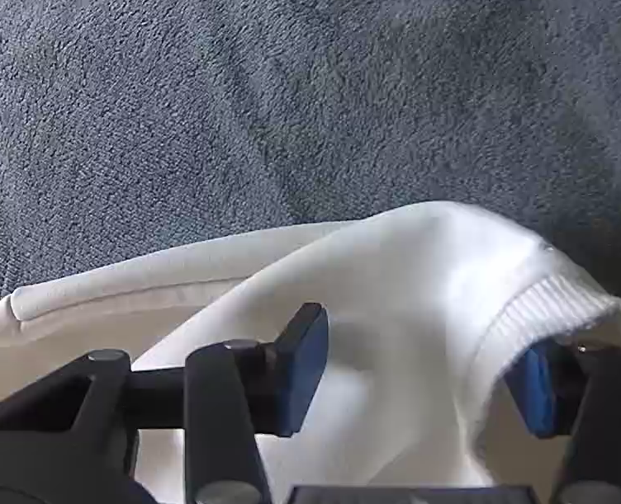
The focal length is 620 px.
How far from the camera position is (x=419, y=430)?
14.0cm

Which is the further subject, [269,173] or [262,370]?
[269,173]

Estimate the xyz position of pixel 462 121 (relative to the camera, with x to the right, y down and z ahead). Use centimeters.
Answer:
(4.6, -4.0, 18.1)

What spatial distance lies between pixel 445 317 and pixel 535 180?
0.07 meters

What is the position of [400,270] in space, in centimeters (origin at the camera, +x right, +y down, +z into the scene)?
(2.0, 0.4, 13.8)

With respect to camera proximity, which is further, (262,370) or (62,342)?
(62,342)

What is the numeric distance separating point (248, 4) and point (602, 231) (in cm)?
13.6

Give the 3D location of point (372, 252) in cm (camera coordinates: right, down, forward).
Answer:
(1.4, 0.0, 13.7)

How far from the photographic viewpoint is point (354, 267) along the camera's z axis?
138 millimetres

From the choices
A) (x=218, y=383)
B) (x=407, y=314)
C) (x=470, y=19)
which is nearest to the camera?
(x=218, y=383)

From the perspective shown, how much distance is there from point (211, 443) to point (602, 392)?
0.178 feet

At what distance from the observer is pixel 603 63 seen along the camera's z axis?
171mm

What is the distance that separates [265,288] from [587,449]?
0.278ft

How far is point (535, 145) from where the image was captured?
177 millimetres

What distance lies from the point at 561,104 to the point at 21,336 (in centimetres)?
17.2

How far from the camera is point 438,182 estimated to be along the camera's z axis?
0.600 ft

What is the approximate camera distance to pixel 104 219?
8.05 inches

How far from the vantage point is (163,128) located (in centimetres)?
19.9

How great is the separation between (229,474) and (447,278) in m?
0.08

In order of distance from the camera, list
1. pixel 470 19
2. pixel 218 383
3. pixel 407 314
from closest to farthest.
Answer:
pixel 218 383 → pixel 407 314 → pixel 470 19

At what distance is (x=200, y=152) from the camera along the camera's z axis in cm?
19.7

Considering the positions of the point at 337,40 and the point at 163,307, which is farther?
the point at 337,40

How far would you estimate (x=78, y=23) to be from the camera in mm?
206
